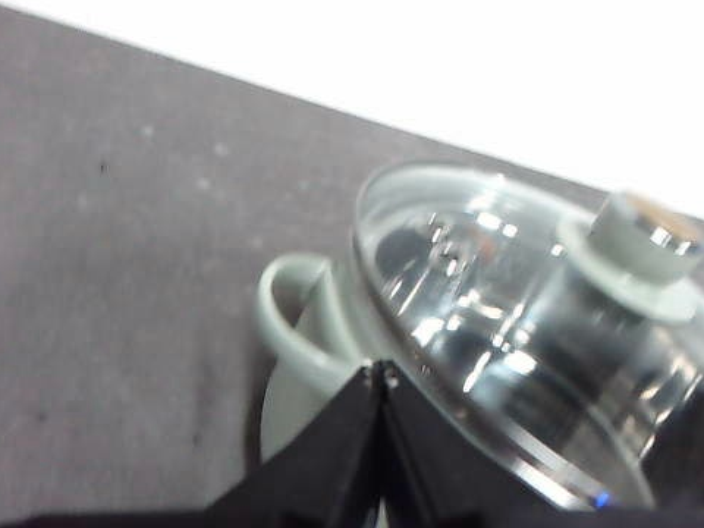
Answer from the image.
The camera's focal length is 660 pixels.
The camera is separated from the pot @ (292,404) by 29.6 cm.
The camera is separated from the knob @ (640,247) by 26.8 cm.
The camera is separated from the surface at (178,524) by 5.7 cm.
